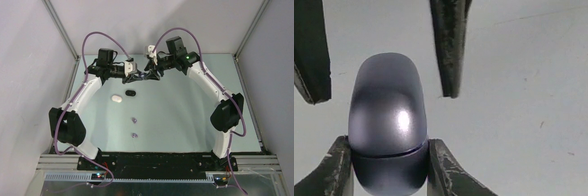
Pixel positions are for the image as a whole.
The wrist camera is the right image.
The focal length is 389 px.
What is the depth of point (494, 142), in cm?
38.4
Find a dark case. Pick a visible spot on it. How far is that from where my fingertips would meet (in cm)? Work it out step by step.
Where the fingertips would meet: pixel (395, 149), depth ≈ 14.9 cm
Dark case: pixel (387, 121), depth ≈ 12.6 cm
Ahead = object depth − fingertip depth = 12.6 − 14.9 = -2.3 cm
Right of the fingertips ≈ -0.2 cm
Down from the fingertips ≈ -1.2 cm
Total distance = √(ahead² + right² + down²) = √((-2.3)² + (-0.2)² + (-1.2)²) = 2.6 cm
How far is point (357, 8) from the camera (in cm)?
49.7
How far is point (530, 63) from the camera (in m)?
0.40
